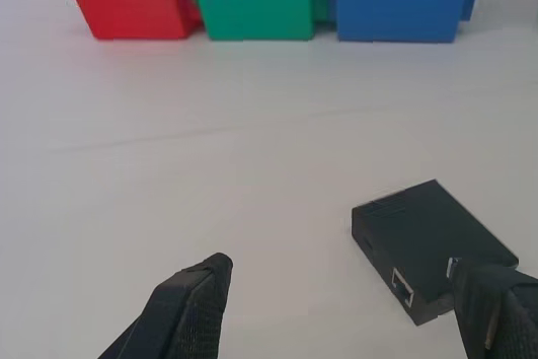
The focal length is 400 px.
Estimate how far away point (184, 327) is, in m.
0.068
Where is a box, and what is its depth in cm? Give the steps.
Pixel: (429, 248)
Edge pixels: (381, 276), (469, 212)
Size in the image = √((469 - 381)² + (276 - 212)²) = 109 px
Physical size ≈ 4.9 cm
Depth = focal length × physical size / size in the image = 400 × 4.9 / 109 = 18.0 cm
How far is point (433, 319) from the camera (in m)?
0.162
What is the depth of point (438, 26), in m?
0.330
